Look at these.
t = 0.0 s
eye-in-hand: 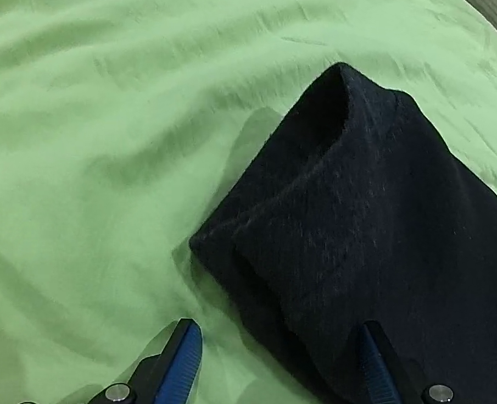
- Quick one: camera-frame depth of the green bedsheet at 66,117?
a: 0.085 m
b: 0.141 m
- b
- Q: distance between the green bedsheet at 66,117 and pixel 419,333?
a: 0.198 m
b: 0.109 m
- a
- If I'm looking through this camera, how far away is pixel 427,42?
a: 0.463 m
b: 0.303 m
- b
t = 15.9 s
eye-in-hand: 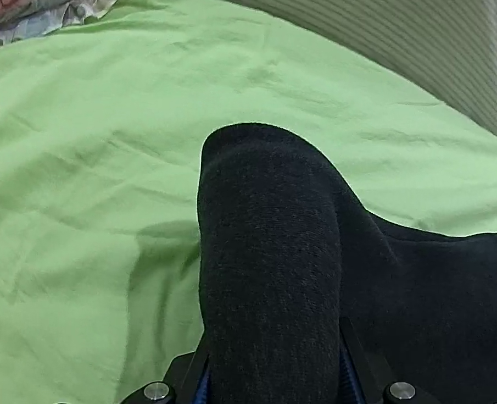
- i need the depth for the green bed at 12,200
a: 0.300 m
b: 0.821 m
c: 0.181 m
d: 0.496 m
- c
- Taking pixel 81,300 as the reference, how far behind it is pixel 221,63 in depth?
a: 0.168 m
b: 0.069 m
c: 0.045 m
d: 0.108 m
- a
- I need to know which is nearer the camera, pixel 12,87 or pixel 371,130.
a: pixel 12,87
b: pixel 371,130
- a
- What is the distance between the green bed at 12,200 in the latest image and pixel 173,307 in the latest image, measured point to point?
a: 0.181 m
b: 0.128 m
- b
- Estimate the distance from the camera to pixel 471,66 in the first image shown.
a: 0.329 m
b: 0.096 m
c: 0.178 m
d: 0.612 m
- a
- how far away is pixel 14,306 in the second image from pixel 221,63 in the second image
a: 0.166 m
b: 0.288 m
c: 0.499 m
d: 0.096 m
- b
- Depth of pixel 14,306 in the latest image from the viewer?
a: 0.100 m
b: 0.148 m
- b
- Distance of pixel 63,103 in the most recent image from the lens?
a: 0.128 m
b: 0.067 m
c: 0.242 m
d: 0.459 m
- c
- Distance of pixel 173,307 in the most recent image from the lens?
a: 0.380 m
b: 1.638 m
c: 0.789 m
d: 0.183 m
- d
